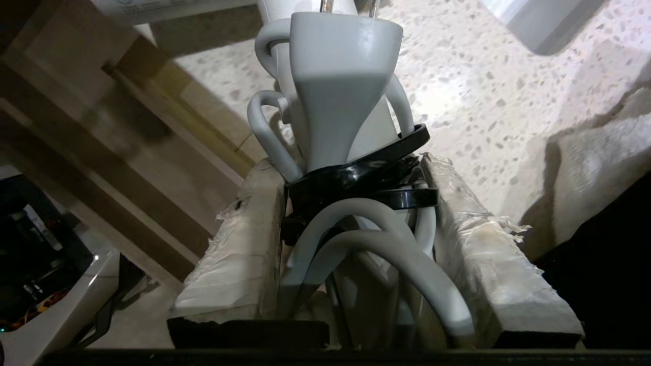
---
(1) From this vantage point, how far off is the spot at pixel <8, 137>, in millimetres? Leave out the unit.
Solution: 560
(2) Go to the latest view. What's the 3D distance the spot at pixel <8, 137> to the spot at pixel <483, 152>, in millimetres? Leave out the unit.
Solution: 747
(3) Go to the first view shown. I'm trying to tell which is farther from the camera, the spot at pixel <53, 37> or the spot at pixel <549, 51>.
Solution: spot at pixel <53, 37>
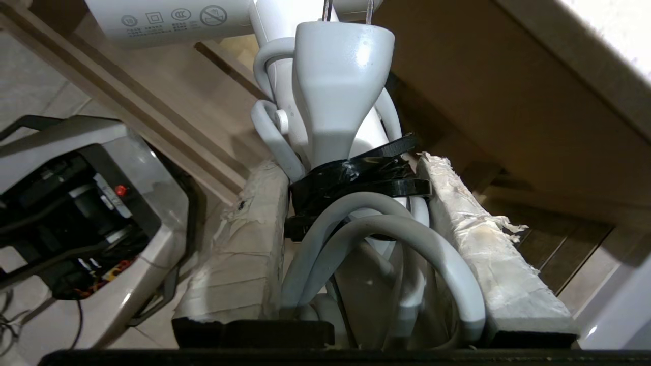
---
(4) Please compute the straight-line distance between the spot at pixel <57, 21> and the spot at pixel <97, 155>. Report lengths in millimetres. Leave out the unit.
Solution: 290
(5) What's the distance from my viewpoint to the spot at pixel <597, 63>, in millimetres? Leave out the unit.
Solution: 236
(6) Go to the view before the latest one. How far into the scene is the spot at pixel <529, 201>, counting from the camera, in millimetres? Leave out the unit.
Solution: 189
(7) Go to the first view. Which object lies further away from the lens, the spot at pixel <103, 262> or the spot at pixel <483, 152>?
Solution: spot at pixel <103, 262>
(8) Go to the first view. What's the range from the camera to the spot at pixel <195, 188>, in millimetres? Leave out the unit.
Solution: 701
